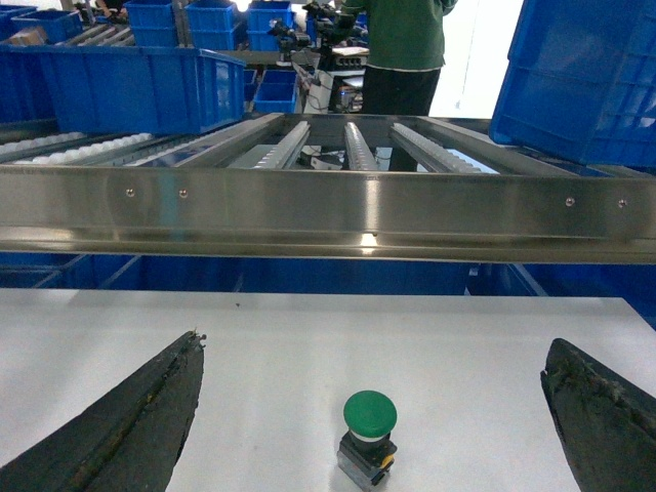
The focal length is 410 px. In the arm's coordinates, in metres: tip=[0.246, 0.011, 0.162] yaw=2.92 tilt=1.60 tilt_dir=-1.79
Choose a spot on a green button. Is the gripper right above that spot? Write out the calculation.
Green button: at (370, 412)
Where the gripper would land: below the picture
Offset right in the picture ≈ 0.017 m
Offset up in the picture ≈ 0.128 m
Picture right, in the arm's axes = (cos(yaw), sin(yaw)) = (cos(2.92), sin(2.92)) = (-0.976, 0.220)
Picture up, in the arm's axes = (-sin(yaw), cos(yaw)) = (-0.220, -0.976)
Move = offset right × picture right + offset up × picture up = 0.017 × (-0.976, 0.220) + 0.128 × (-0.220, -0.976) = (-0.045, -0.121) m
Target = tip + move = (0.246, 0.011) + (-0.045, -0.121) = (0.201, -0.110) m
Distance to move = √((-0.045)² + (-0.121)²) = 0.129 m
Lined up (within 0.02 m)? 0.129 ≥ 0.02, so no
